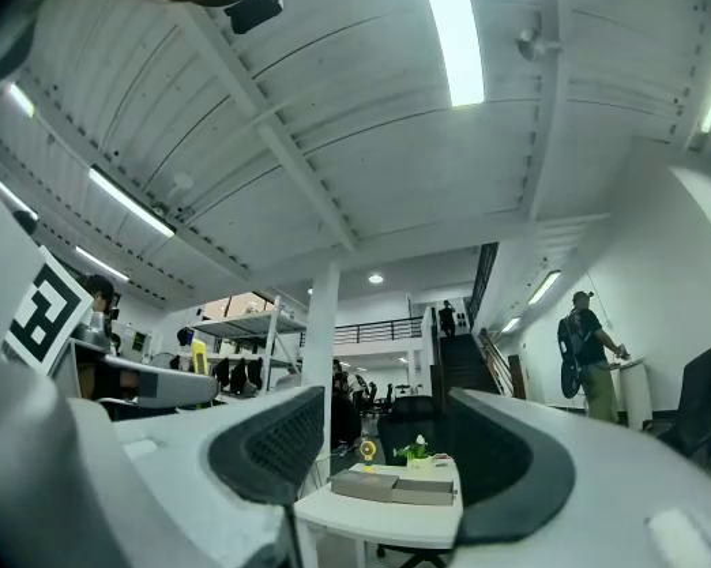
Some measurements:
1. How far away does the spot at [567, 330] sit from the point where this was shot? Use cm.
154
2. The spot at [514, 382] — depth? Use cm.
251
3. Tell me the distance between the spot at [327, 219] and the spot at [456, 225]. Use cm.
139
